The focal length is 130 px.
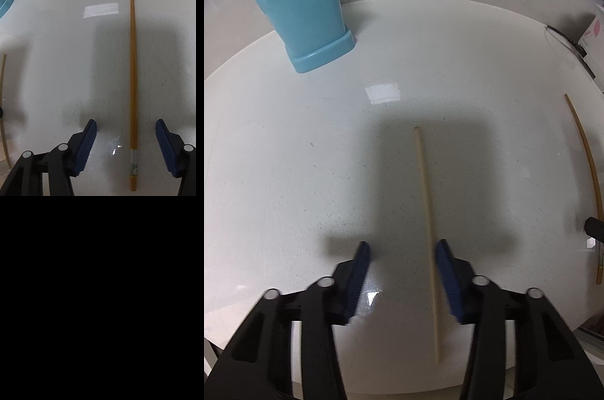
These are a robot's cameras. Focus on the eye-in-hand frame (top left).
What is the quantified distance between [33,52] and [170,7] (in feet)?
0.61

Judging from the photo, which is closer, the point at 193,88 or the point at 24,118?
the point at 193,88

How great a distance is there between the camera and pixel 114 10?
129 mm

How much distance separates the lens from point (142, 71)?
0.12 m

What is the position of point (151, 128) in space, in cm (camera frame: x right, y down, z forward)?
(5.1, 3.1, 11.6)

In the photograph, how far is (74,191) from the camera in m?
0.13

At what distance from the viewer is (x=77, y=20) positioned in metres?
0.14

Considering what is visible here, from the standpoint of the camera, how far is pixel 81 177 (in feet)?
0.43

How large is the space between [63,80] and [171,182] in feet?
0.55

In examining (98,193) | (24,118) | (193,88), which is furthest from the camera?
(24,118)

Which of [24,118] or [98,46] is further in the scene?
[24,118]

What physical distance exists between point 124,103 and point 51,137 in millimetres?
93

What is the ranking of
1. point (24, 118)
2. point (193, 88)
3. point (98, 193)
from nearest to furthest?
1. point (193, 88)
2. point (98, 193)
3. point (24, 118)

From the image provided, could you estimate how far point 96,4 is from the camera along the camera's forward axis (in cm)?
13.6

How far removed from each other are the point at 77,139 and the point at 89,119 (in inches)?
1.24

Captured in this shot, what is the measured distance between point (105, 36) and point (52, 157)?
0.406 ft

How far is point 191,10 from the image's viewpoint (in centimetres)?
10.6

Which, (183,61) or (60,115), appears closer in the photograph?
(183,61)

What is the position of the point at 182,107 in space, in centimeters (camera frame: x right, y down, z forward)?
(8.2, 1.0, 10.9)

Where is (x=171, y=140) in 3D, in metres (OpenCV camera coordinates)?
(0.049, 0.031, 0.076)

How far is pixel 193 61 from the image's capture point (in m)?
0.11

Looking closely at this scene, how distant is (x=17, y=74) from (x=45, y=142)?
0.322 feet

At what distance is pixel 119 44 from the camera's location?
0.13 m
